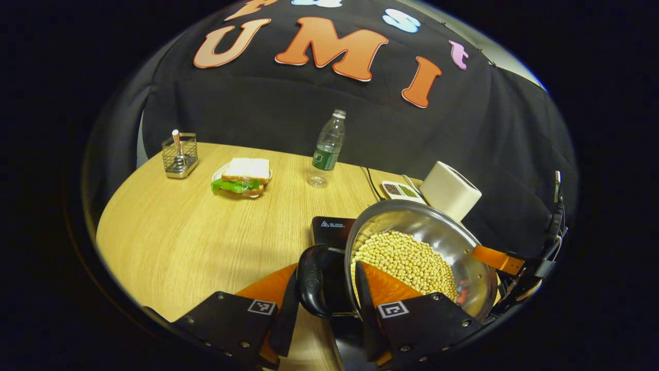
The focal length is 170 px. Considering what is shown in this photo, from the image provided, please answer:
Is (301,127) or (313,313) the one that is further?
(301,127)

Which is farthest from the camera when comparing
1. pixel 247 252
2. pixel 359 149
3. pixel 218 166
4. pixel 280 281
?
pixel 359 149

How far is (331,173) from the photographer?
0.443 m

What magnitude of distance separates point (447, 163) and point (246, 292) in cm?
92.6

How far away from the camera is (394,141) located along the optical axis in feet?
2.069

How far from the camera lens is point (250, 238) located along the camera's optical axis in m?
0.253

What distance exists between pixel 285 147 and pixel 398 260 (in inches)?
23.01

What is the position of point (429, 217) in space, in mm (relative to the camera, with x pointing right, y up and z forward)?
(173, -53, 248)

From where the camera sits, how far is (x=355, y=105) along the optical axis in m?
0.529

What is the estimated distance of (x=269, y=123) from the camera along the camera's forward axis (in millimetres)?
547

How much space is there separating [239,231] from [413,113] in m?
0.735

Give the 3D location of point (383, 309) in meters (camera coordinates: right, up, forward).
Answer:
(0.028, -0.072, 0.062)

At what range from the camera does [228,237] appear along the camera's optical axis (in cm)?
23.6

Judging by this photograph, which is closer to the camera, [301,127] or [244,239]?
[244,239]

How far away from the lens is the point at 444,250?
23.5cm

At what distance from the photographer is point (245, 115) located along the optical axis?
0.511 meters

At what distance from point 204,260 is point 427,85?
0.906m

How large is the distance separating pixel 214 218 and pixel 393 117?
0.685 meters

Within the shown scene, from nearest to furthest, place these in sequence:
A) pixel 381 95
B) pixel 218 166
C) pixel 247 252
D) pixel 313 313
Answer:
pixel 313 313, pixel 247 252, pixel 218 166, pixel 381 95

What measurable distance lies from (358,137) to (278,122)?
1.030ft

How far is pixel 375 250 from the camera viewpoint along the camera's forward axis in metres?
0.209

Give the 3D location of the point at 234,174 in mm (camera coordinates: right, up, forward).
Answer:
(-205, 37, 307)

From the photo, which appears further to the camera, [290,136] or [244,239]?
[290,136]
